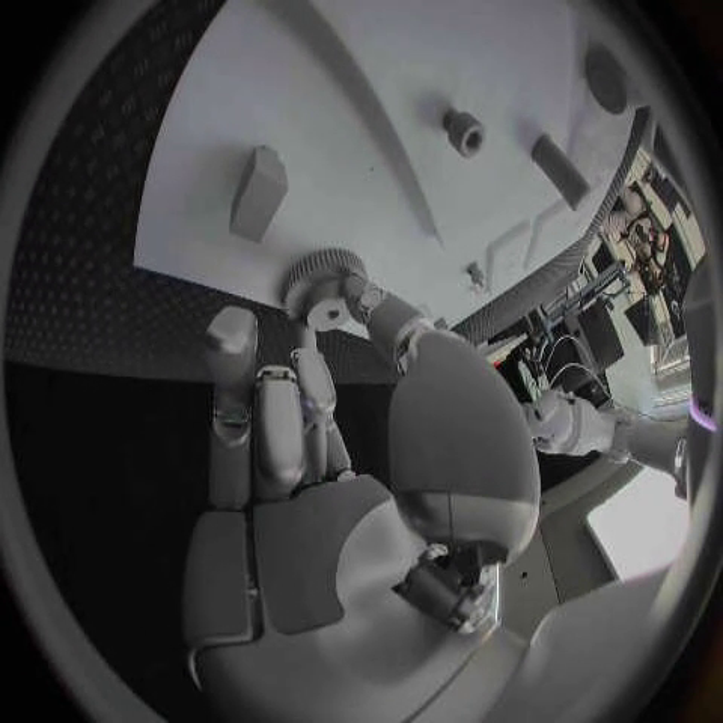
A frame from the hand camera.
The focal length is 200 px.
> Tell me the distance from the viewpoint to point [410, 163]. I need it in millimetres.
Around 70 mm
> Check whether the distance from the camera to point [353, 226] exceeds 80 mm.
Yes
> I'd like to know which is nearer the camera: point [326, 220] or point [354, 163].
Point [354, 163]
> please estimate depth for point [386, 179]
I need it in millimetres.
Around 88 mm
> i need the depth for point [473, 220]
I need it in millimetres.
Around 114 mm
